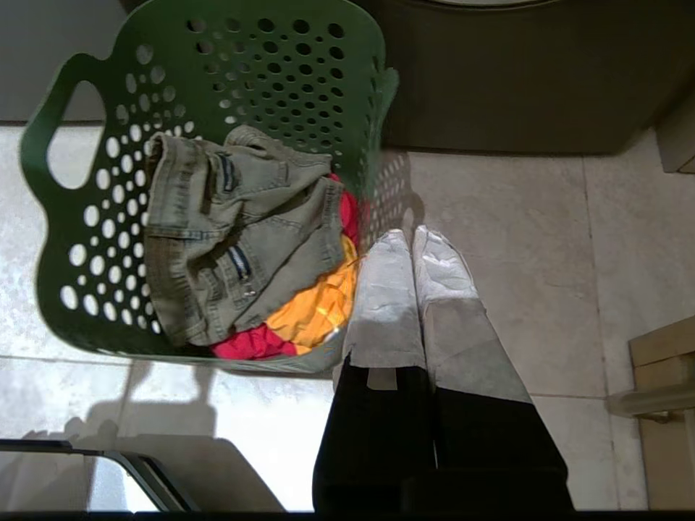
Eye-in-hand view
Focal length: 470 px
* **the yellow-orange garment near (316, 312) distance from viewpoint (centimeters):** 60.4
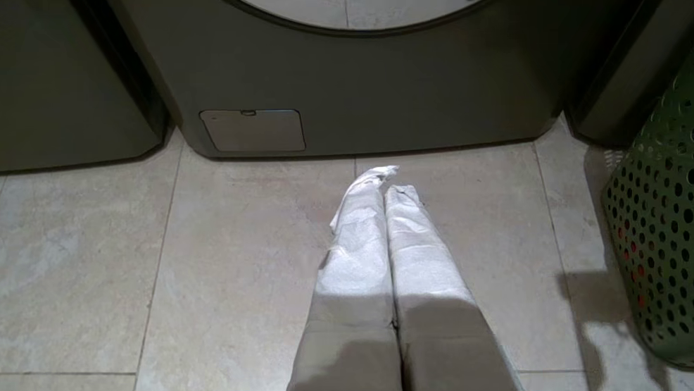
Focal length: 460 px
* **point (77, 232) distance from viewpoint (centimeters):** 79.7
